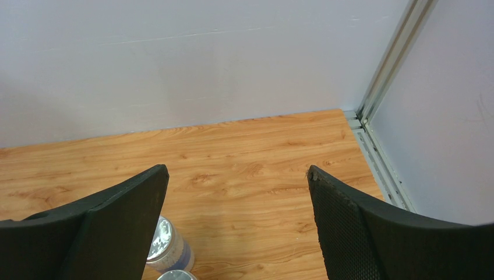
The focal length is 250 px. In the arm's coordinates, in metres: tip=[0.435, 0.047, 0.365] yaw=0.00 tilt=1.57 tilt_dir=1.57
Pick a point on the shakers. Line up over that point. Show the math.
Shakers: pixel (166, 245)
Spot straight below the gripper: below the picture
Offset right in the picture ≈ -0.100 m
Offset up in the picture ≈ 0.016 m
Picture right, in the arm's axes = (cos(yaw), sin(yaw)) = (cos(0.00), sin(0.00)) = (1.000, 0.000)
Picture up, in the arm's axes = (-sin(yaw), cos(yaw)) = (0.000, 1.000)
Move = offset right × picture right + offset up × picture up = -0.100 × (1.000, 0.000) + 0.016 × (0.000, 1.000) = (-0.100, 0.016) m
Goal = tip + move = (0.435, 0.047) + (-0.100, 0.016) = (0.335, 0.063) m
Distance to move = √((-0.100)² + 0.016²) = 0.101 m
Lined up before the move (within 0.02 m)? 0.101 ≥ 0.02, so no
